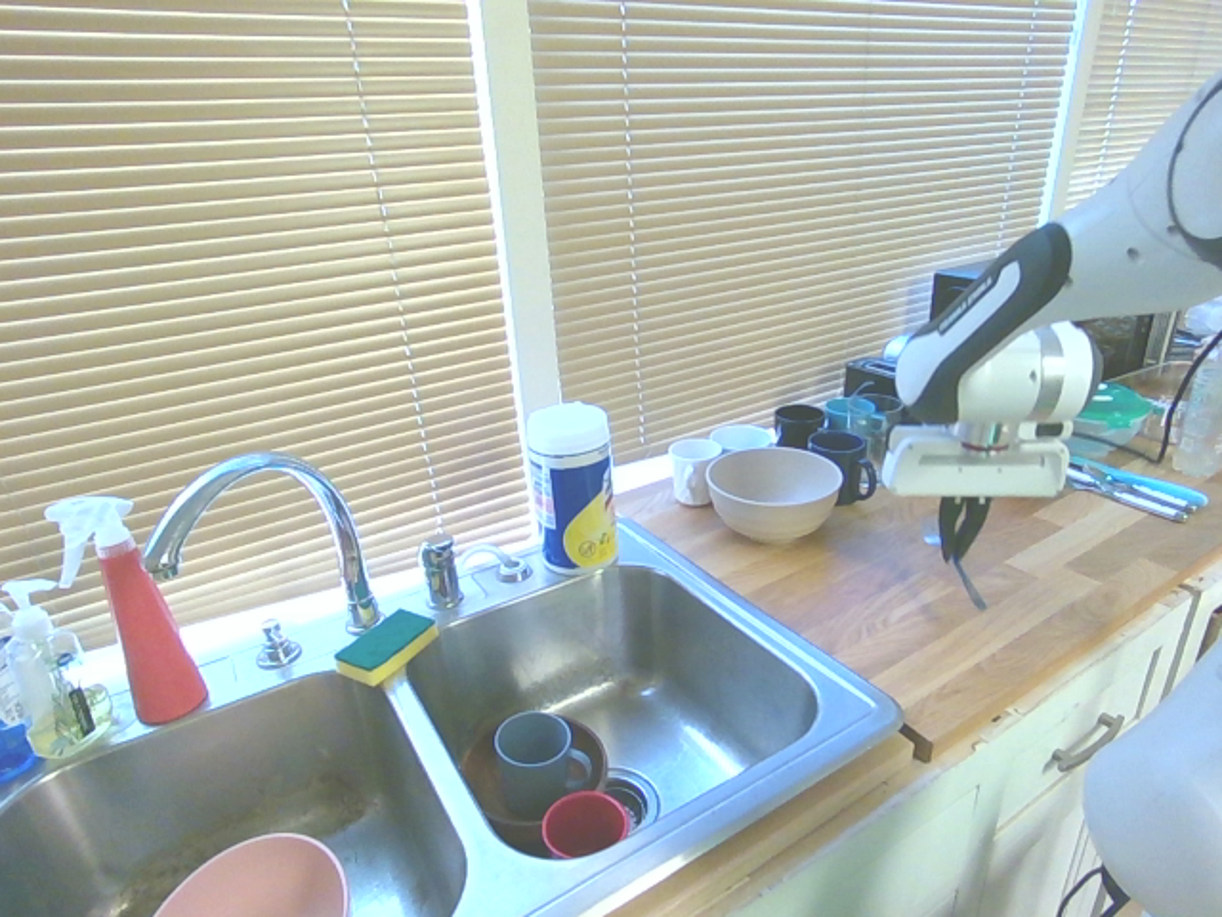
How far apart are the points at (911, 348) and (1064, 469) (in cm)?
27.9
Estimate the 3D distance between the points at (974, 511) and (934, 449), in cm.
10.2
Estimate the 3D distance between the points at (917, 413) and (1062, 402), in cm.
12.4
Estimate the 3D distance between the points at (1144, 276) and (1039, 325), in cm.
8.4
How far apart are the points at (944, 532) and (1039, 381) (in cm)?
27.9
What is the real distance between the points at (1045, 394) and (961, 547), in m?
0.273
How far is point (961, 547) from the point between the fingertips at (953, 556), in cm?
2.4
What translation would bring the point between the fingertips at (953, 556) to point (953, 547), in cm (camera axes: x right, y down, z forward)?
-0.9, -1.4, -1.9
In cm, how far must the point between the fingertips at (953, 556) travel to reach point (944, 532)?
3.7
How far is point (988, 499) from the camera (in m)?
0.867
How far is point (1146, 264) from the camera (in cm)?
48.9
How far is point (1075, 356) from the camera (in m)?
0.673
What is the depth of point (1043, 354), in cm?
67.5
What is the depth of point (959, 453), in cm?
83.9
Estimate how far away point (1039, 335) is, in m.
0.685
